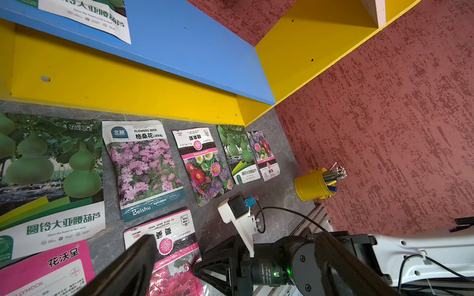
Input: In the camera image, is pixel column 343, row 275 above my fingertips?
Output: No.
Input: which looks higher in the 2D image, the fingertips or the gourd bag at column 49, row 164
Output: The gourd bag at column 49, row 164.
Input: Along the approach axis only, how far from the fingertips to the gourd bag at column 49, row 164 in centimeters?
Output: 13.1 centimeters.
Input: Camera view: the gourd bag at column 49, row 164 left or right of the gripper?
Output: Left.
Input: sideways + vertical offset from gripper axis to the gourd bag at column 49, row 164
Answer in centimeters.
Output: Left 25.5 centimeters, down 3.5 centimeters.
